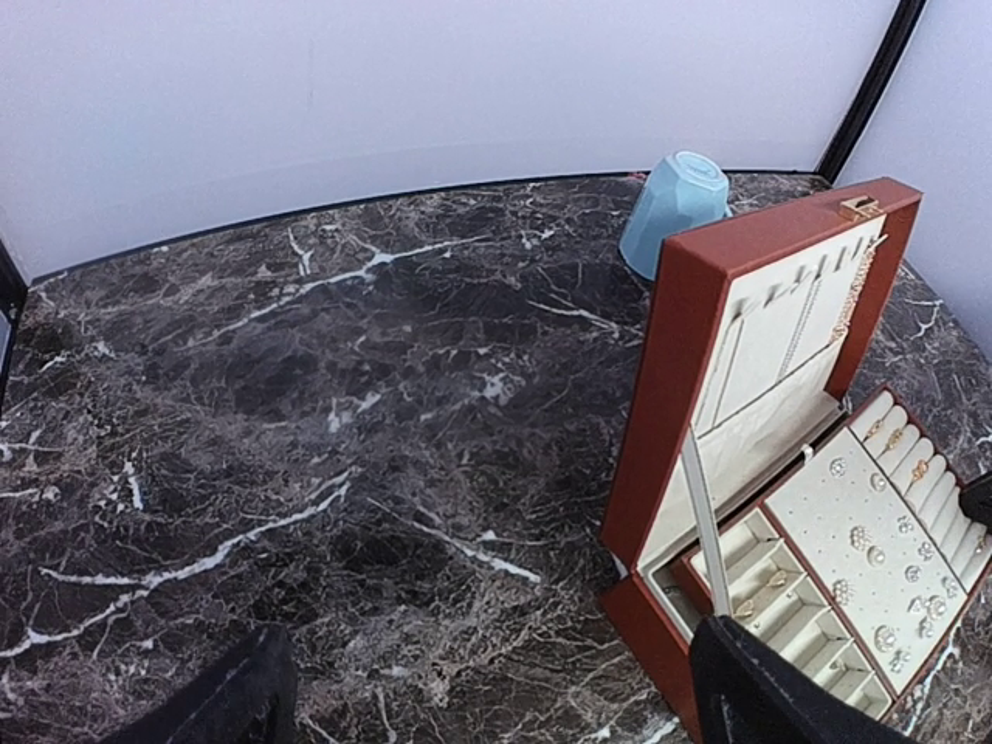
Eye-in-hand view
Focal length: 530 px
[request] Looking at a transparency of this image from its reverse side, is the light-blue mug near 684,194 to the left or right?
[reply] left
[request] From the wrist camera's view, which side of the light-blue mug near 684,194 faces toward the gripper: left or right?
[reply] left
